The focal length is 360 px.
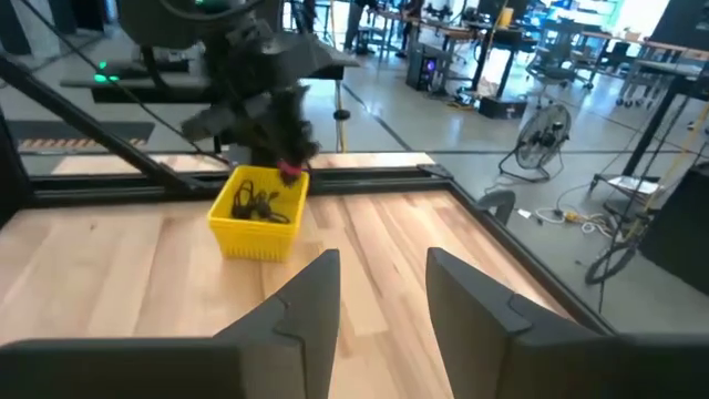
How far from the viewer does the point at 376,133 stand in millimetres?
3427

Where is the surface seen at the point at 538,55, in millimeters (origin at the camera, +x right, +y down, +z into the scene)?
(2504, -1946, 4762)

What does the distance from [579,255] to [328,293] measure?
241.3 centimetres

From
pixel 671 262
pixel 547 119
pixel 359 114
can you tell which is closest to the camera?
pixel 671 262

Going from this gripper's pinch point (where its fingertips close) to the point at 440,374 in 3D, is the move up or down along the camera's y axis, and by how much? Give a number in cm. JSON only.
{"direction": "down", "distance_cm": 16.3}

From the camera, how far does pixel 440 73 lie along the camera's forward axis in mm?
4868

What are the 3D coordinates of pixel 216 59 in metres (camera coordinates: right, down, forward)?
(-0.127, -0.133, 0.335)

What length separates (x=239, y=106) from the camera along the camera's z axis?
0.34m

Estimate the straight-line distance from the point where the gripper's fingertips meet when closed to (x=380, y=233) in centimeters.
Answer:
47.5

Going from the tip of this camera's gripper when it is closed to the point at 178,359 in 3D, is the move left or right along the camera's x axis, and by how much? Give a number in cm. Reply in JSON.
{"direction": "left", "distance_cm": 2.7}

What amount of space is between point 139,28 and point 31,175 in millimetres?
455

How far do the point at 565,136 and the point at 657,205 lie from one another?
841 mm

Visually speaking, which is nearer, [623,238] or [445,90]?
[623,238]

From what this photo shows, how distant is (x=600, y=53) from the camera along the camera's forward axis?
487.5 centimetres

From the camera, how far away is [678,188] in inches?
76.76

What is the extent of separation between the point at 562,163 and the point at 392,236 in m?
3.32

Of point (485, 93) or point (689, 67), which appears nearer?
point (689, 67)

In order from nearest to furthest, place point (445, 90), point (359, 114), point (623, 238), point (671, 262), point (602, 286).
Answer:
point (602, 286) < point (671, 262) < point (623, 238) < point (359, 114) < point (445, 90)

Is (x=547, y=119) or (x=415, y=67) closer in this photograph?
(x=547, y=119)

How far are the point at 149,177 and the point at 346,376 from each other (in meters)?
0.47

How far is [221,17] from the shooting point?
11.43 inches

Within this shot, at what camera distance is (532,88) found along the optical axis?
4.89 m

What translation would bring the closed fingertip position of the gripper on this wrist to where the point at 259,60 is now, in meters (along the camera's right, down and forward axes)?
(-0.093, -0.145, 0.211)

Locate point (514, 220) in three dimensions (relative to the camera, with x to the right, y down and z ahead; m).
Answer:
(1.063, 0.123, 2.337)

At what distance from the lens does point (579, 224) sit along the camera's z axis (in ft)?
7.78

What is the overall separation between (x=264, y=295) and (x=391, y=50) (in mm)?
6025

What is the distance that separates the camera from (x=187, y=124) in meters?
0.31
